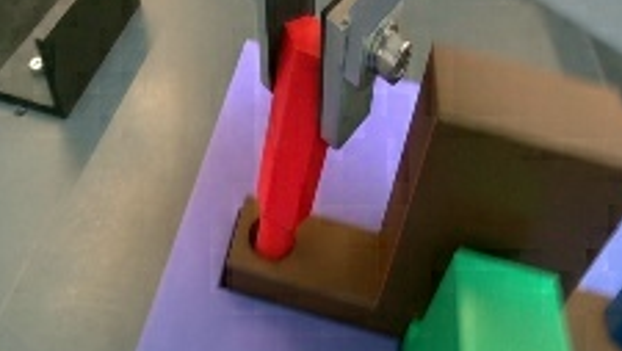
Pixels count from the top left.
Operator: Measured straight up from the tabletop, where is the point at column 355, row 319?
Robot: 5.7 cm.
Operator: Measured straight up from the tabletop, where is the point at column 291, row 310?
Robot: 5.4 cm.
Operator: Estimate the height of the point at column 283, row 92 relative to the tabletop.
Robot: 11.4 cm.
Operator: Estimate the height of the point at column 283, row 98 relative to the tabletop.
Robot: 11.3 cm.
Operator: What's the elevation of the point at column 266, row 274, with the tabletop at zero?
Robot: 6.4 cm.
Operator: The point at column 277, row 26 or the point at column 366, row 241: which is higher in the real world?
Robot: The point at column 277, row 26.
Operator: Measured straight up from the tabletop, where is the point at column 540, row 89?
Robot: 13.3 cm.
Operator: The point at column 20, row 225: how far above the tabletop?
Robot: 0.0 cm.
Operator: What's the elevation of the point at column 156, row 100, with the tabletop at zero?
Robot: 0.0 cm.
